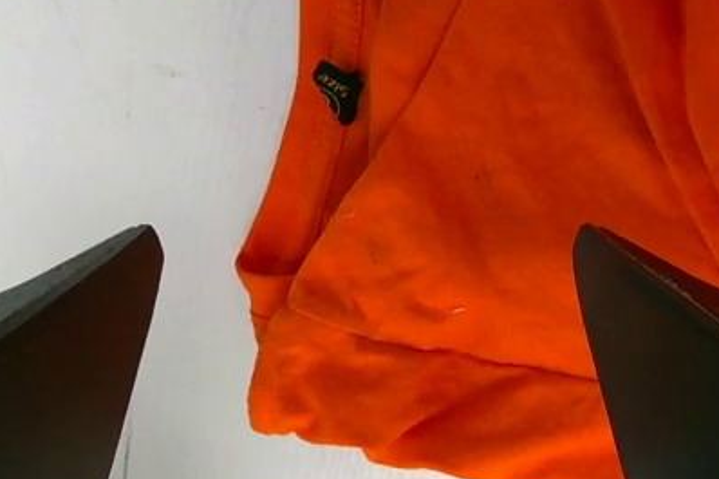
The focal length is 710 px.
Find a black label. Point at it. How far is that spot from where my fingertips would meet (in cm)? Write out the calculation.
Where the fingertips would meet: pixel (364, 243), depth ≈ 14.9 cm
Black label: pixel (336, 89), depth ≈ 21.7 cm
Ahead = object depth − fingertip depth = 21.7 − 14.9 = 6.8 cm
Right of the fingertips ≈ -0.9 cm
Down from the fingertips ≈ -3.9 cm
Distance = √(ahead² + right² + down²) = √(6.8² + (-0.9)² + (-3.9)²) = 7.9 cm
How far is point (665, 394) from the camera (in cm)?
10.5
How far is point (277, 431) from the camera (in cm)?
24.2
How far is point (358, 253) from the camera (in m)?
0.22
